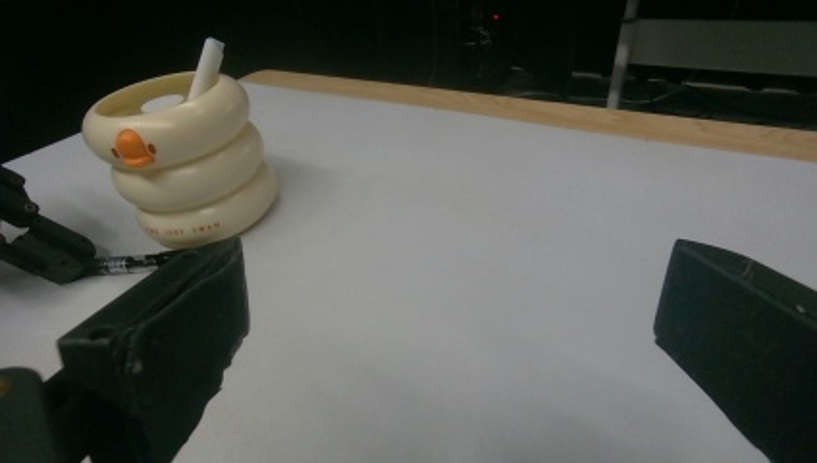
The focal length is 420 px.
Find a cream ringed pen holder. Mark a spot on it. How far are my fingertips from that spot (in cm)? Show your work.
Where the fingertips would meet: at (441, 255), depth ≈ 11.2 cm
Cream ringed pen holder: at (182, 151), depth ≈ 25.1 cm
Forward = object depth − fingertip depth = 25.1 − 11.2 = 13.9 cm
Right of the fingertips ≈ -14.4 cm
Down from the fingertips ≈ -5.4 cm
Straight-line distance = √(forward² + right² + down²) = √(13.9² + (-14.4)² + (-5.4)²) = 20.7 cm
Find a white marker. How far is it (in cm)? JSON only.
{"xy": [205, 78], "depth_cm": 28.2}
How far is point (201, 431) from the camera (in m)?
0.193
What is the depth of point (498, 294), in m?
0.236
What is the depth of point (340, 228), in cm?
30.0
